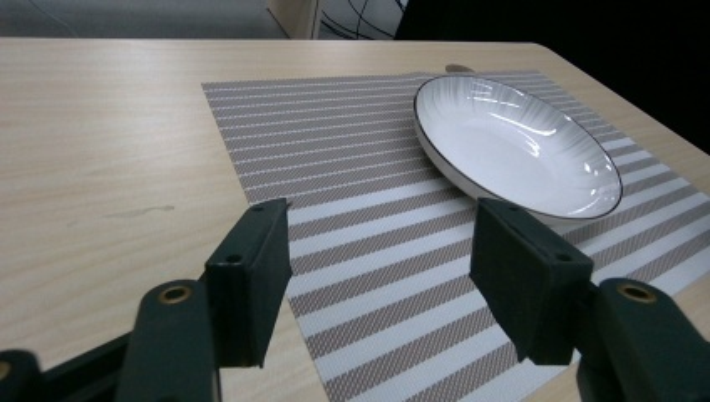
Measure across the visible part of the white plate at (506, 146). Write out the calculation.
Real size ~ 17.5 cm
Opposite edges: (416, 114), (621, 187)
Apparent size = sqrt((621 - 416)**2 + (187 - 114)**2) = 218 px
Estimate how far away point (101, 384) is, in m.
0.060
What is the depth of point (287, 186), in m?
0.248
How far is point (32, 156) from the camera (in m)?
0.216
